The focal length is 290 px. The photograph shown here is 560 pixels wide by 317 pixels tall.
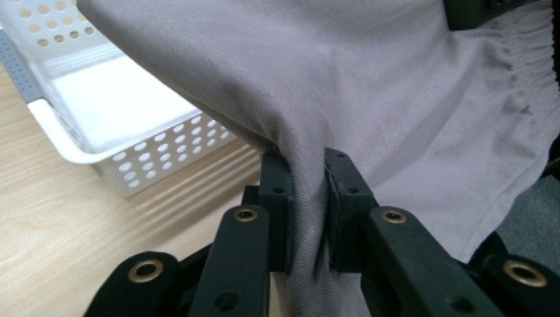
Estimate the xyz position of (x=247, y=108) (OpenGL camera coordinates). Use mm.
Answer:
(-11, 17, -97)

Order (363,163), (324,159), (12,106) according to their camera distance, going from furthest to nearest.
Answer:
(12,106) → (363,163) → (324,159)

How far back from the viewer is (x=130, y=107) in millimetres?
297

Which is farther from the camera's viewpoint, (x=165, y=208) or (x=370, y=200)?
(x=165, y=208)

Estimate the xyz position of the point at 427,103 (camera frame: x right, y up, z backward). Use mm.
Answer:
(92, 34, -178)

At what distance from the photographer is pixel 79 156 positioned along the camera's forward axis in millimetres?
175

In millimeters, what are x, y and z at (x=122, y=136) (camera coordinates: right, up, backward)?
(-155, 22, -279)

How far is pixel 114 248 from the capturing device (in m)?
0.229

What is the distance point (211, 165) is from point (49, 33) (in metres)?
0.213

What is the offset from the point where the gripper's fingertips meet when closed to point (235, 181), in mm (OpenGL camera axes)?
(-52, -14, -162)

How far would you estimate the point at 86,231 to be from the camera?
231 millimetres

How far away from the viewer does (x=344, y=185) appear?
8.2cm

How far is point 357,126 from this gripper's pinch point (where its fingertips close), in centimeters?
5.6

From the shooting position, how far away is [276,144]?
3.88 inches

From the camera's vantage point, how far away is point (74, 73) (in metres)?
0.304

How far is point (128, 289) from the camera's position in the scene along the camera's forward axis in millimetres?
55

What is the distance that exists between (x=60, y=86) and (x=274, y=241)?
0.324m

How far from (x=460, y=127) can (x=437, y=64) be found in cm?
4.6

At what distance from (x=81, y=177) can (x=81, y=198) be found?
0.021 m

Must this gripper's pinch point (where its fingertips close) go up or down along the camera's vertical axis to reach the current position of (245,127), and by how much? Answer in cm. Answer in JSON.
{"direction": "up", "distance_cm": 1.9}

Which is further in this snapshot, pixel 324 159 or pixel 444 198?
pixel 444 198

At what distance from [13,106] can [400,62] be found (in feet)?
1.131

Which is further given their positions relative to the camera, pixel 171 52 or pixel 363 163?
pixel 363 163

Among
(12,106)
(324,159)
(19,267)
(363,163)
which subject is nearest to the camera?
(324,159)

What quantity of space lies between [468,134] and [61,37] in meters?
0.387

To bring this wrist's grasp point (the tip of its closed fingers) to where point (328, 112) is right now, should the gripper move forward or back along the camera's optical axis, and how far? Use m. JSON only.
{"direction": "forward", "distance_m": 0.019}

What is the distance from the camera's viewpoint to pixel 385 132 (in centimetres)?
16.3
